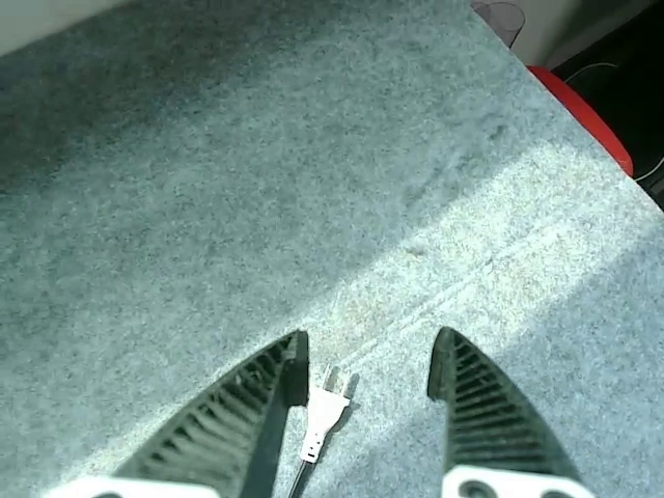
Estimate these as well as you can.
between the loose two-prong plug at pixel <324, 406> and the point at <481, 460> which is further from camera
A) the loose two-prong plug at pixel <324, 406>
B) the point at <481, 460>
A
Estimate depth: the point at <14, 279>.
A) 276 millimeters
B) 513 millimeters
A
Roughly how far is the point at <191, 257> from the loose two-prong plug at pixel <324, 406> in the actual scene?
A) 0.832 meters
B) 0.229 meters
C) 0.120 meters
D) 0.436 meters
C
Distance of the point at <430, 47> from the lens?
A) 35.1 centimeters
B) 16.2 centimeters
A
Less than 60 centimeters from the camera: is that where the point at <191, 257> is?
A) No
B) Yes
B
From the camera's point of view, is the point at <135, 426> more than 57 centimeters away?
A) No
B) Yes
A
